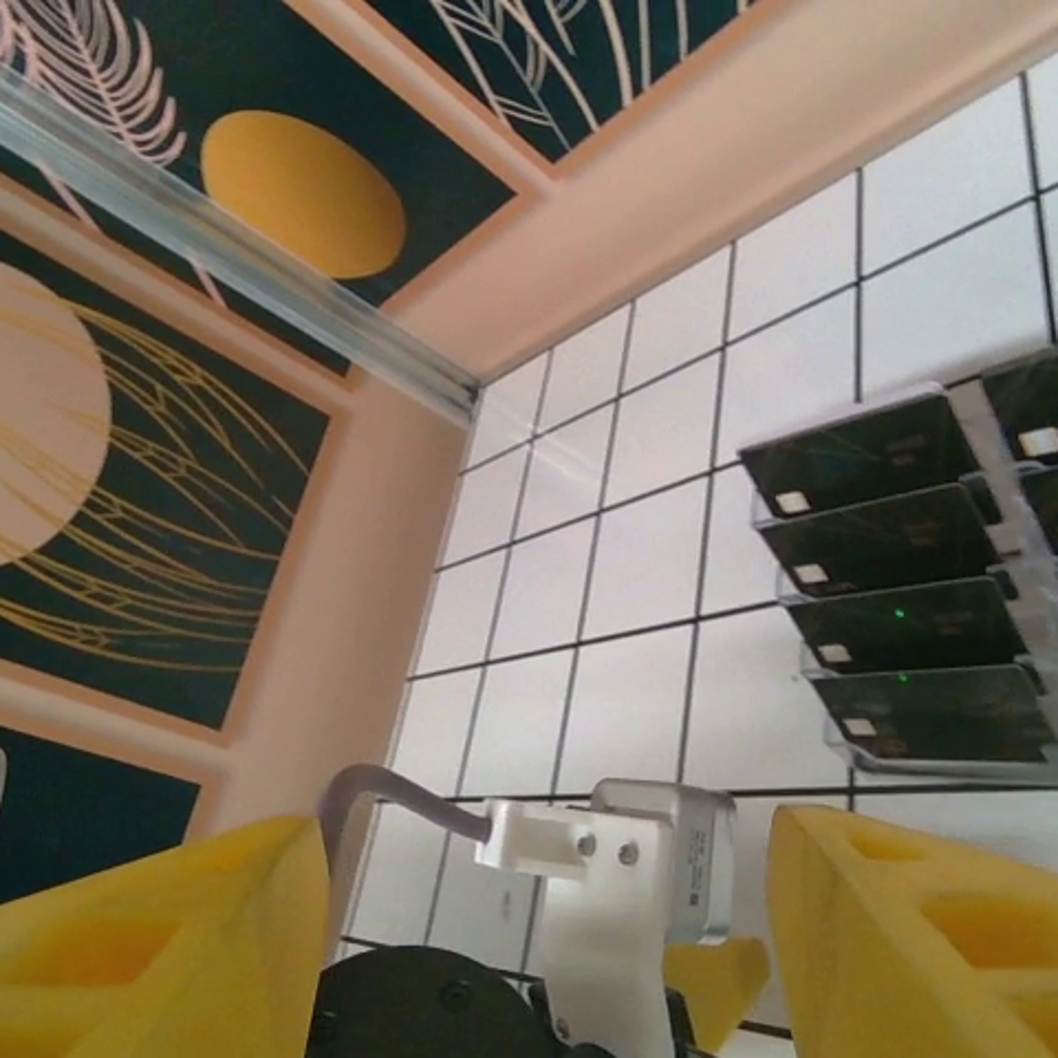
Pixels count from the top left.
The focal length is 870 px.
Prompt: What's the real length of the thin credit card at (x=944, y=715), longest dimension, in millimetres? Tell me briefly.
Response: A ruler laid along the thin credit card at (x=944, y=715) would read about 81 mm.

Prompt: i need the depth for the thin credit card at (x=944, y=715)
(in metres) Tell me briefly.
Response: Along the camera's viewing axis, the thin credit card at (x=944, y=715) is 0.332 m out.

